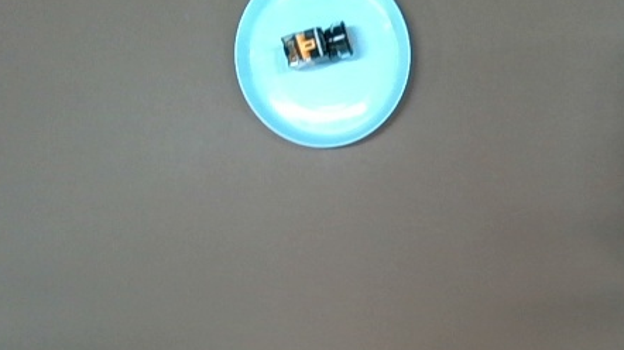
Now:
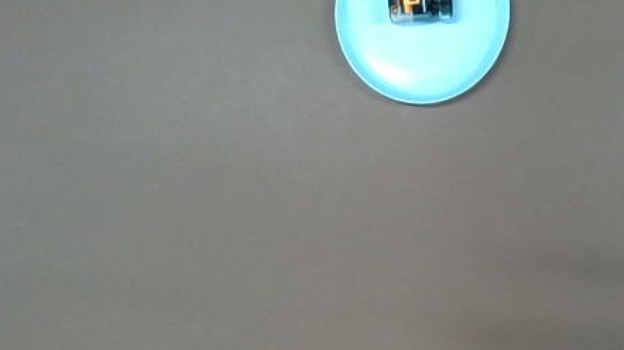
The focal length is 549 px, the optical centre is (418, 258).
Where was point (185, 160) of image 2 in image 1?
[121, 241]
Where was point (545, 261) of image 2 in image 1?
[497, 280]
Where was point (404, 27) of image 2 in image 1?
[307, 72]
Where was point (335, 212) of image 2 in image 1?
[277, 267]
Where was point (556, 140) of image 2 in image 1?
[484, 156]
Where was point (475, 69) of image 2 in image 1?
[386, 101]
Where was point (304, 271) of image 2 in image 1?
[258, 331]
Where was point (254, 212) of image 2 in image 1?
[198, 281]
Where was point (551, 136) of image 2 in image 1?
[478, 153]
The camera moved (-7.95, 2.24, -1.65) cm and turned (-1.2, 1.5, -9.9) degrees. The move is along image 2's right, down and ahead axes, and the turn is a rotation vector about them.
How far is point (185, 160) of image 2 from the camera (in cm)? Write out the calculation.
Same point in image 1: (121, 241)
Lens distortion: small
With the camera's turn undone = (121, 241) rotated by (1.2, -1.5, 9.9) degrees = (110, 176)
Parallax in x = 110 − 185 = -75 px
Pixels from centre = 110 − 418 = -308 px
Depth = (focal length × move right − pixels from centre × move ahead) / parallax = (549 × (-7.95) − (-308) × (-1.65)) / (-75) = (-4364.55 − 508.2) / (-75) = -4872.75 / (-75) = 65.0 cm
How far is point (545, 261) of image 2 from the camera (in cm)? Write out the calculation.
Same point in image 1: (497, 280)
Lens distortion: small
With the camera's turn undone = (497, 280) rotated by (1.2, -1.5, 9.9) degrees = (478, 280)
Parallax in x = 478 − 545 = -67 px
Pixels from centre = 478 − 418 = 60 px
Depth = (focal length × move right − pixels from centre × move ahead) / parallax = (549 × (-7.95) − 60 × (-1.65)) / (-67) = (-4364.55 − (-99)) / (-67) = -4265.55 / (-67) = 63.7 cm
